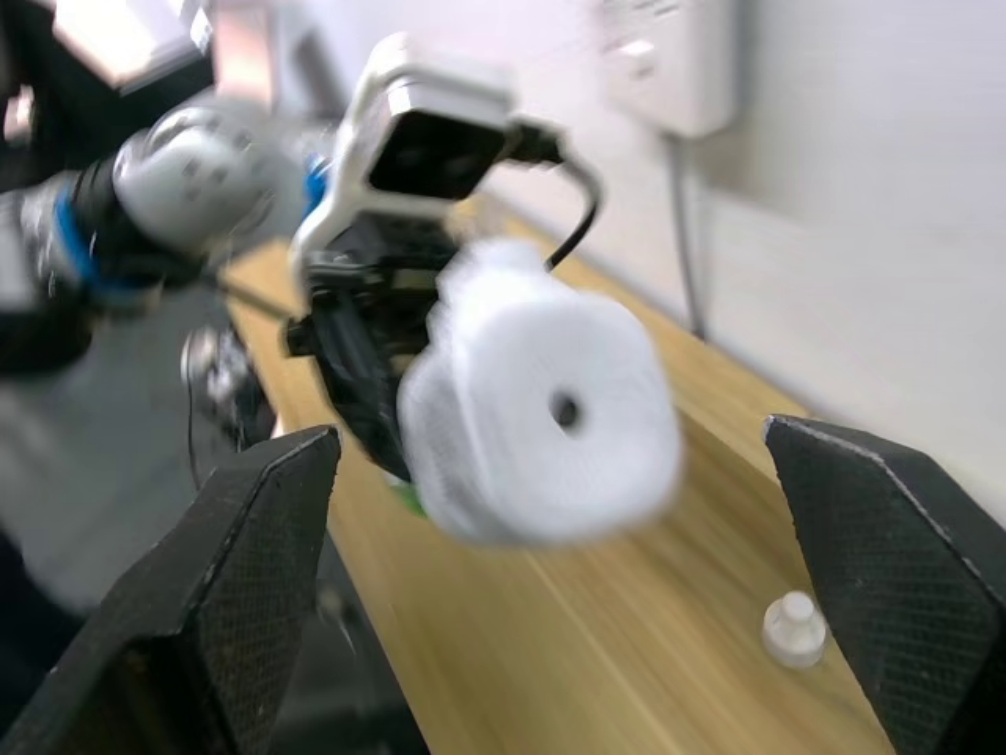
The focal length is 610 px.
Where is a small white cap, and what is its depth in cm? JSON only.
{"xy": [794, 633], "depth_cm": 28.8}
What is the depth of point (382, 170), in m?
0.200
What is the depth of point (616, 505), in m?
0.131
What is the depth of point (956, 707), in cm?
6.3
